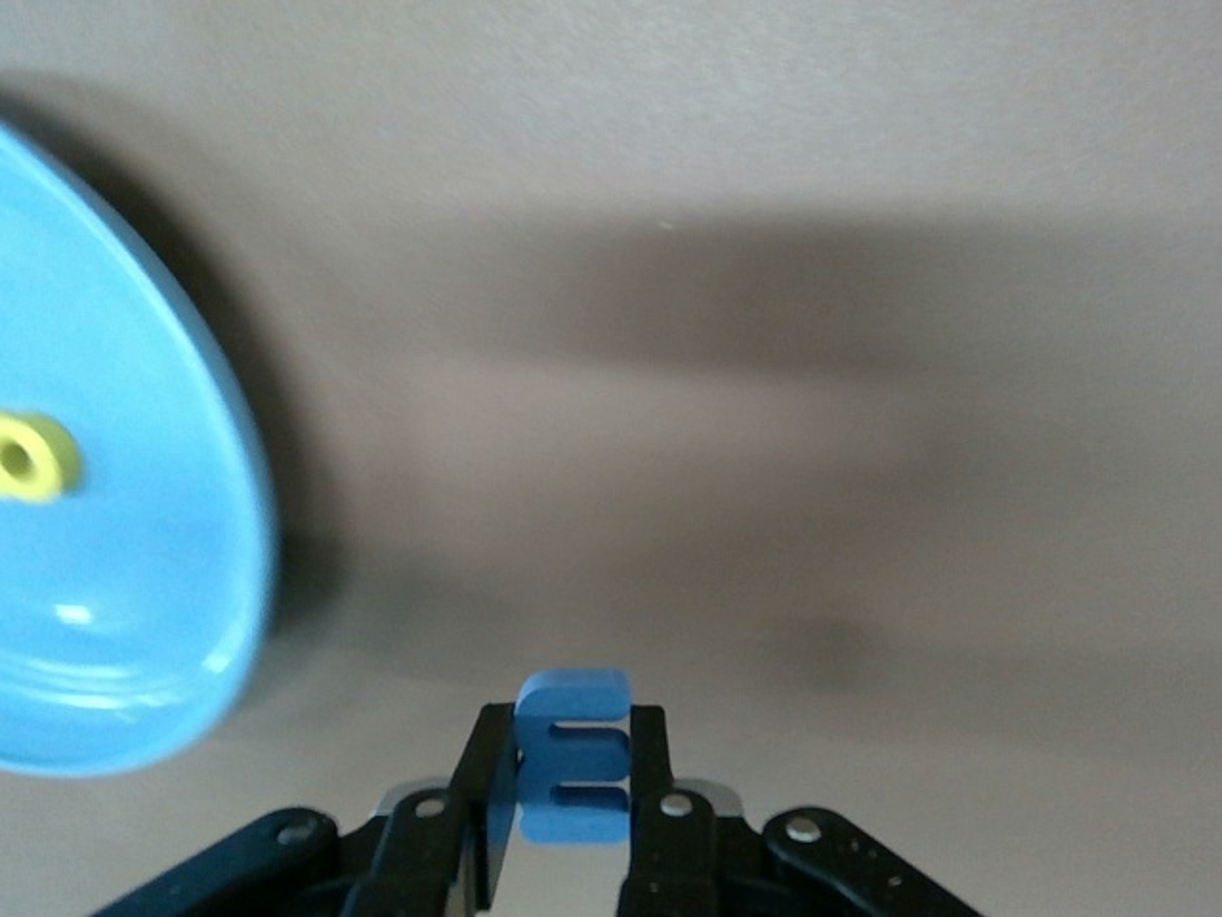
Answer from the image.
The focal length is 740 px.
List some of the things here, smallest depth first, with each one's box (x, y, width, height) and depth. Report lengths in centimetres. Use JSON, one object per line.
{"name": "yellow ring", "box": [0, 413, 82, 89], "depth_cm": 19.7}
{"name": "blue plate", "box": [0, 126, 277, 650], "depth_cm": 21.6}

